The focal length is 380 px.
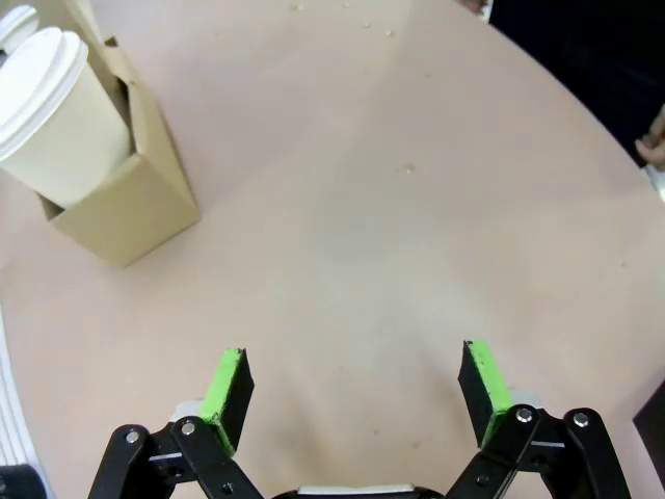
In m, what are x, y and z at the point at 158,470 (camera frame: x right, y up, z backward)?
(-0.051, -0.061, -0.089)

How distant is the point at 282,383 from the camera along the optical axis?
0.775 ft

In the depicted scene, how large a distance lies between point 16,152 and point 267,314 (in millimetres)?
188

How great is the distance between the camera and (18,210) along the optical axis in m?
0.322

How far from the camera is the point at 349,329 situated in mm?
244

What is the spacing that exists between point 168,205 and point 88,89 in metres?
0.105

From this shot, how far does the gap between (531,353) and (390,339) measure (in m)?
0.098

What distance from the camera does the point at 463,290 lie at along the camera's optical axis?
0.244m

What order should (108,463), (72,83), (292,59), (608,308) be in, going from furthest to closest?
(292,59), (608,308), (72,83), (108,463)

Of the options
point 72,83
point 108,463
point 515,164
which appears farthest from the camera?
point 515,164

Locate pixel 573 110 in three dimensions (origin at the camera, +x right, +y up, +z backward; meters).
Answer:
(0.227, 0.139, -0.287)

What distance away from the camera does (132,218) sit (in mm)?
239

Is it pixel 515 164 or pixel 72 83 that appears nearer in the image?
pixel 72 83

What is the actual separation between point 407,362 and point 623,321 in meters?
0.172

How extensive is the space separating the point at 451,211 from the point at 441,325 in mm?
84

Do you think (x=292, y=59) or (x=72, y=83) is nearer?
(x=72, y=83)

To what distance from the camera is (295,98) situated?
0.317 meters

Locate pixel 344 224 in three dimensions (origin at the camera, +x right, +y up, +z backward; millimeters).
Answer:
(8, 24, -270)

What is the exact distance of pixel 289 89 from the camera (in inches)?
12.67

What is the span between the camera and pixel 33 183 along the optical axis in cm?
16.8

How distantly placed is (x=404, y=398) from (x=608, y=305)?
0.553 feet

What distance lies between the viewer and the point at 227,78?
0.338m

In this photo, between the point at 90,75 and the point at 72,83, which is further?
the point at 90,75
